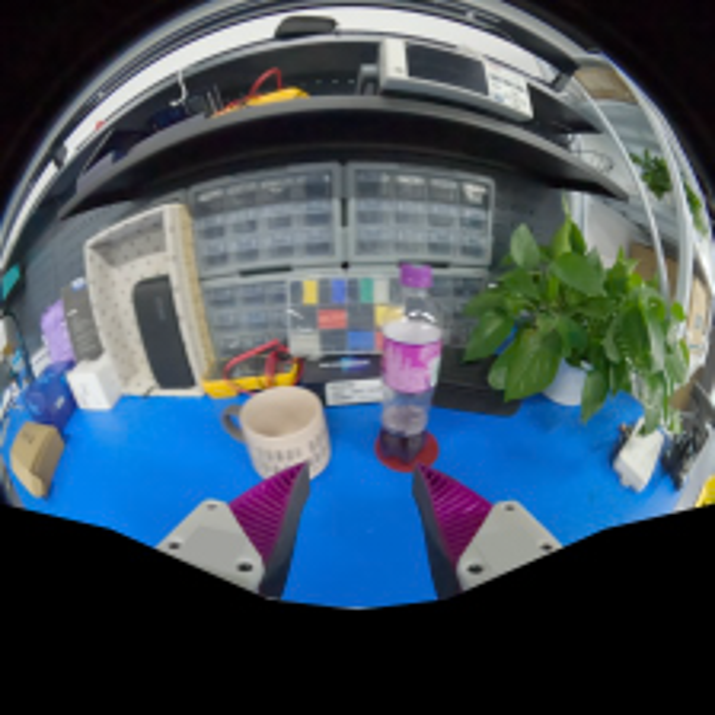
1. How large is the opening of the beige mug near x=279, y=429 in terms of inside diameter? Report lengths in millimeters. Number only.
87
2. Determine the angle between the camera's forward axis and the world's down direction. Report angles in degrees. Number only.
60
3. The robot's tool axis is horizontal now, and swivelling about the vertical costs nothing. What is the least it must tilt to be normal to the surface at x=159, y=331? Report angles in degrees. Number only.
1
